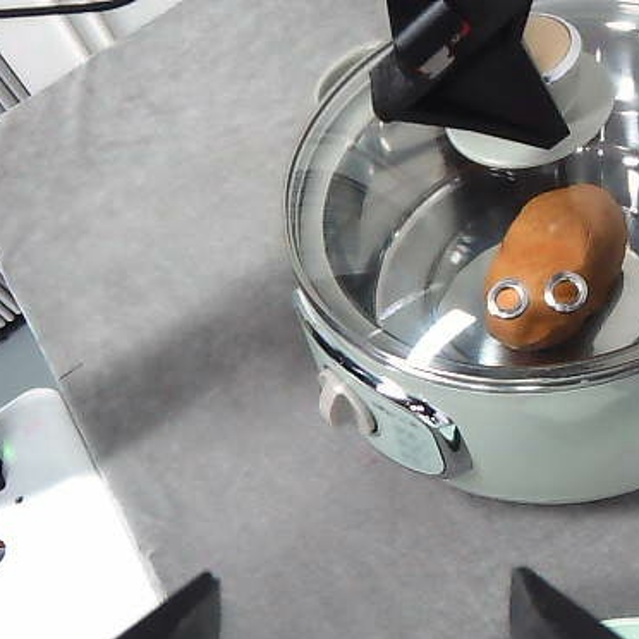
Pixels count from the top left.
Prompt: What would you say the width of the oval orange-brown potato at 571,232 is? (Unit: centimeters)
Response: around 6.0 cm

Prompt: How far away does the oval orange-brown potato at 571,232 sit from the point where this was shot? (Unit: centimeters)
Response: around 37.3 cm

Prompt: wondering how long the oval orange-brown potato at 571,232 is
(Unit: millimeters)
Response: around 90 mm

